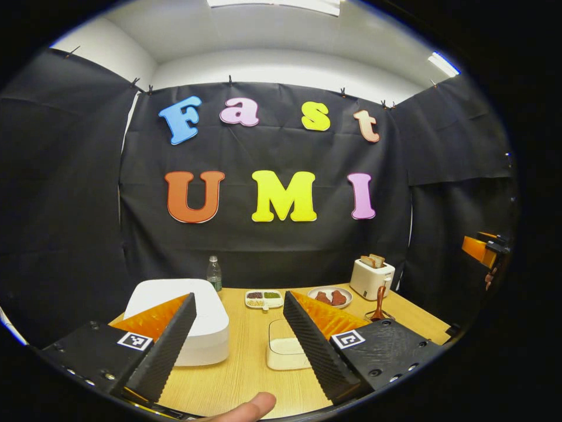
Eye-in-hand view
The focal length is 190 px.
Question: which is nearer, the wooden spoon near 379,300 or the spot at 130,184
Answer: wooden spoon near 379,300

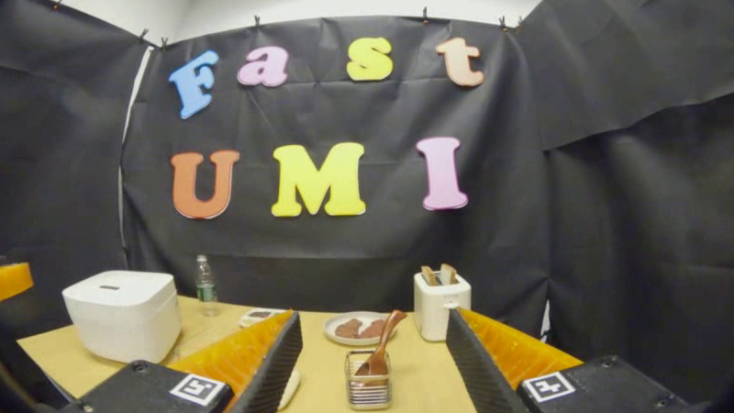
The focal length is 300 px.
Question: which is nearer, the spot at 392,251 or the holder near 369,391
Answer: holder near 369,391

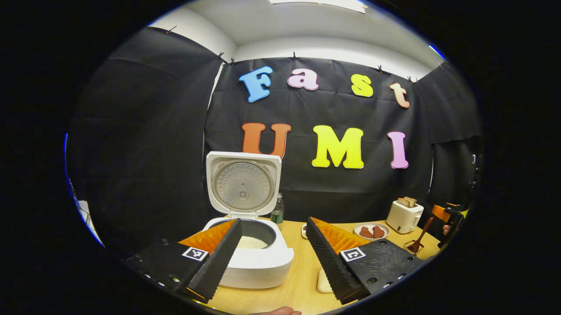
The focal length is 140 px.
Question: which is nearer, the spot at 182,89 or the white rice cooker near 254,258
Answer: white rice cooker near 254,258

